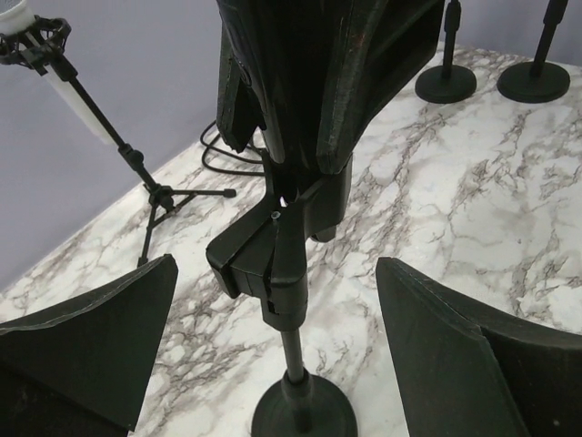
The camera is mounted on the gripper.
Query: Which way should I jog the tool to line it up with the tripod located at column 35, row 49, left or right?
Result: Left!
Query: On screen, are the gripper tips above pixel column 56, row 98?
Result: No.
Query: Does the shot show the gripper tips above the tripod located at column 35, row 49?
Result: No.
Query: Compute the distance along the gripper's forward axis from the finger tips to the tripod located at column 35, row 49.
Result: 33 centimetres.
